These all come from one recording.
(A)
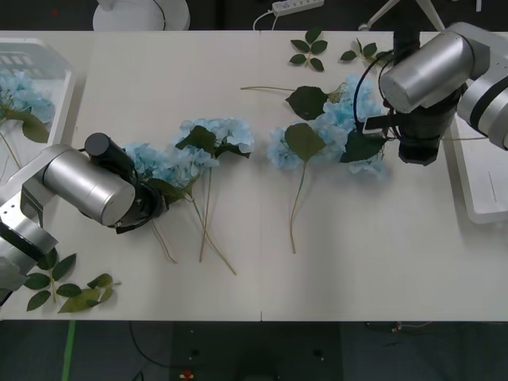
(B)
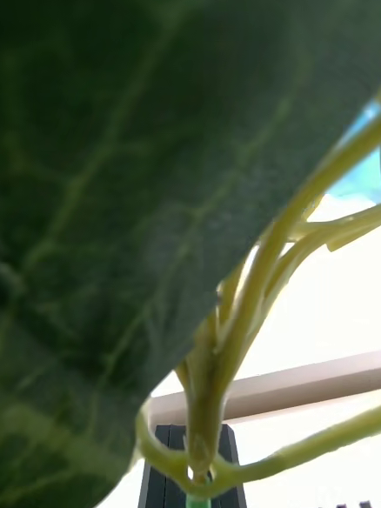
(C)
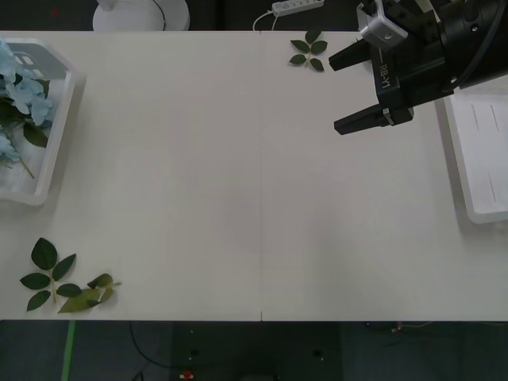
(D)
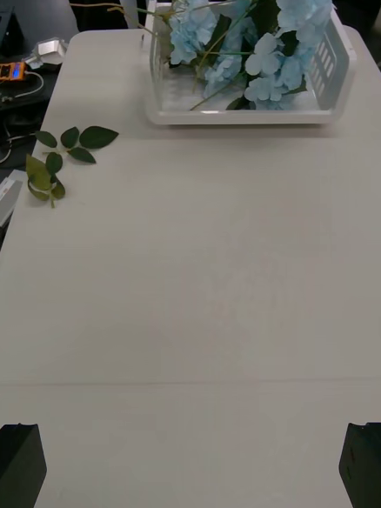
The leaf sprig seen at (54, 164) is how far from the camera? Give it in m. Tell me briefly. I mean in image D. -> Maybe 0.612 m.
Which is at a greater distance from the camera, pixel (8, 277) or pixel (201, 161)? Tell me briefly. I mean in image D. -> Pixel (201, 161) is more distant.
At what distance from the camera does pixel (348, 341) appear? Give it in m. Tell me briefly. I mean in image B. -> 0.200 m or so.
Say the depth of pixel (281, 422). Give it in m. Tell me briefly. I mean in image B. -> Roughly 0.210 m from the viewpoint.
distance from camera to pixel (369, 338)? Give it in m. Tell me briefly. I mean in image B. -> Roughly 0.200 m.
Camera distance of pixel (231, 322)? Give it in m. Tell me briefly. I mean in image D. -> Maybe 0.454 m.
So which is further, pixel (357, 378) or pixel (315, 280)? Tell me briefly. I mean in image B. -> Pixel (357, 378).
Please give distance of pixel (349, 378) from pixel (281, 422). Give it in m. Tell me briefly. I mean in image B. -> About 0.058 m, straight-line.
